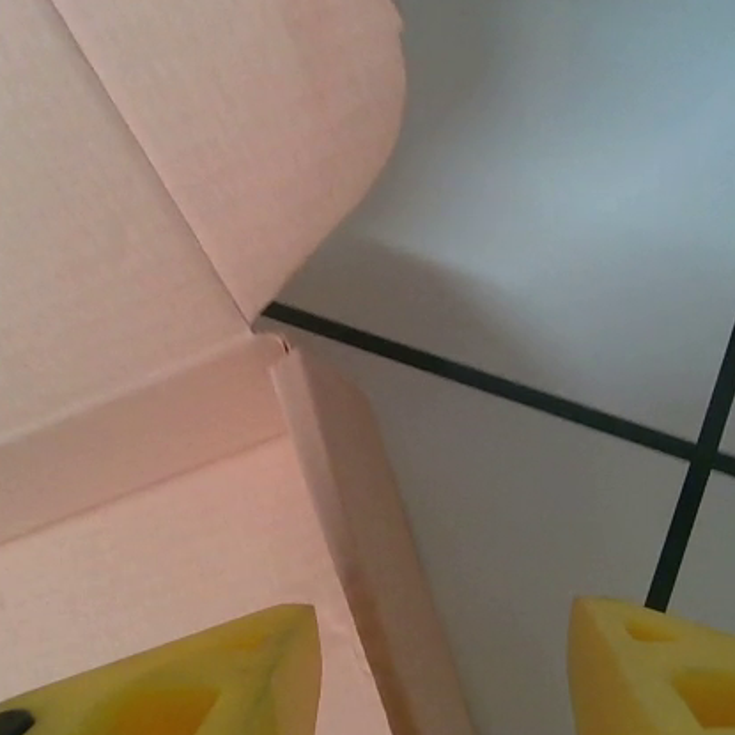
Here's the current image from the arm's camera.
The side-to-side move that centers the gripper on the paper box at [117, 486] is 0.07 m to the left.
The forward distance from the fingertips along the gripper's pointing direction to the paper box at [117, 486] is 0.05 m.
